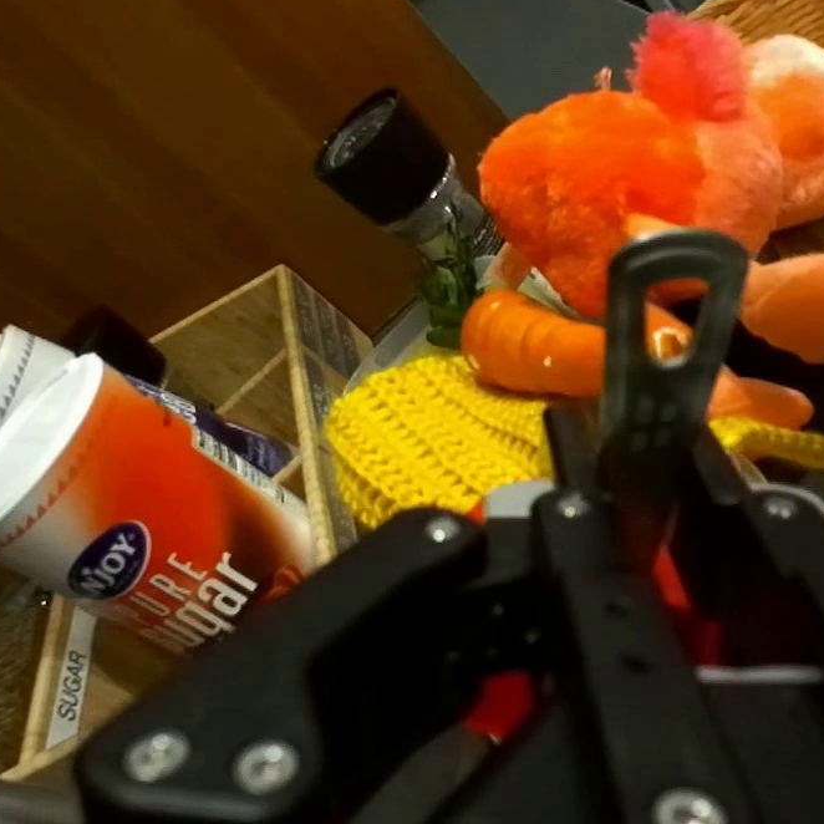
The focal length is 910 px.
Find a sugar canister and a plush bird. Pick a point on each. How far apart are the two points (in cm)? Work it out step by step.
Sugar canister: at (163, 507), depth ~ 31.1 cm
Plush bird: at (622, 171), depth ~ 30.6 cm
Difference across the image ~ 19.2 cm
Depth difference = 31.1 - 30.6 = 0.5 cm
Straight-line distance = sqrt(difference across the image**2 + depth difference**2) = sqrt(19.2**2 + 0.5**2) = 19.2 cm
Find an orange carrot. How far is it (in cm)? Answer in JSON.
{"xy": [524, 345], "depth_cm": 33.2}
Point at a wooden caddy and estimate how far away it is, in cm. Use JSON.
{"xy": [323, 350], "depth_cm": 50.1}
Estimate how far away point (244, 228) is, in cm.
55.7
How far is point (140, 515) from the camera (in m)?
0.30
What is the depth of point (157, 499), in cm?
30.9
